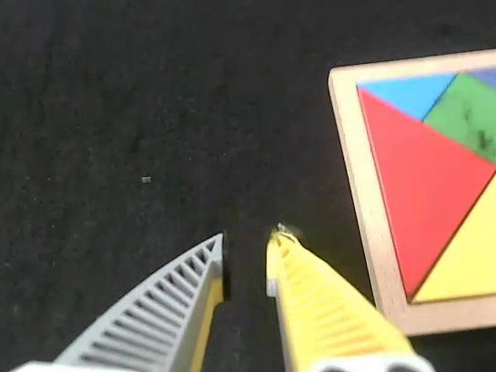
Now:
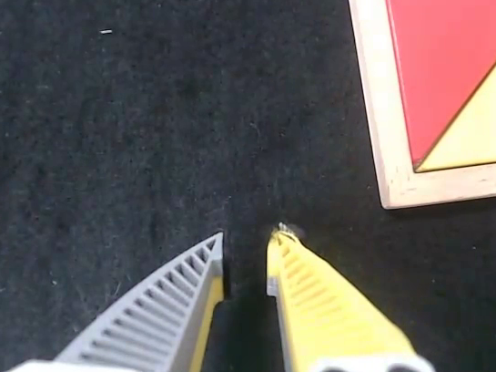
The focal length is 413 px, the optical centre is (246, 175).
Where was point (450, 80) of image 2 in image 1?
[433, 224]
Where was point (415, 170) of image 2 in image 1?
[409, 303]
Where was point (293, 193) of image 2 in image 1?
hidden
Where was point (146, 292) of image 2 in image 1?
on the gripper
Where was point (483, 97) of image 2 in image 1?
[462, 238]
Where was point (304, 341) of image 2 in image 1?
on the gripper
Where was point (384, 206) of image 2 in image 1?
hidden
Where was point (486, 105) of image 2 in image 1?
[466, 245]
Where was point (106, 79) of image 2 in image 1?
[145, 218]
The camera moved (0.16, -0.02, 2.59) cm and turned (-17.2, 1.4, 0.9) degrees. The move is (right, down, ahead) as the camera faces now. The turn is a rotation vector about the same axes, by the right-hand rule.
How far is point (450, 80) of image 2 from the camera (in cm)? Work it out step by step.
Same point in image 1: (433, 224)
Lens distortion: small
Corrected for the turn = (433, 224) rotated by (17.2, -1.4, -0.9) degrees = (423, 96)
Disparity in x = 423 − 450 = -27 px
Pixels from centre = 423 − 246 = 177 px
Depth = (focal length × move right − pixels from centre × move ahead) ÷ disparity = (413 × 0.16 − 177 × 2.59) ÷ (-27) = (66.08 − 458.43) ÷ (-27) = -392.35 ÷ (-27) = 14.5 cm
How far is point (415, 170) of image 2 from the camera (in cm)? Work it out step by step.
Same point in image 1: (409, 303)
Lens distortion: small
Corrected for the turn = (409, 303) rotated by (17.2, -1.4, -0.9) degrees = (392, 172)
Disparity in x = 392 − 415 = -23 px
Pixels from centre = 392 − 246 = 146 px
Depth = (focal length × move right − pixels from centre × move ahead) ÷ disparity = (413 × 0.16 − 146 × 2.59) ÷ (-23) = (66.08 − 378.14) ÷ (-23) = -312.06 ÷ (-23) = 13.6 cm
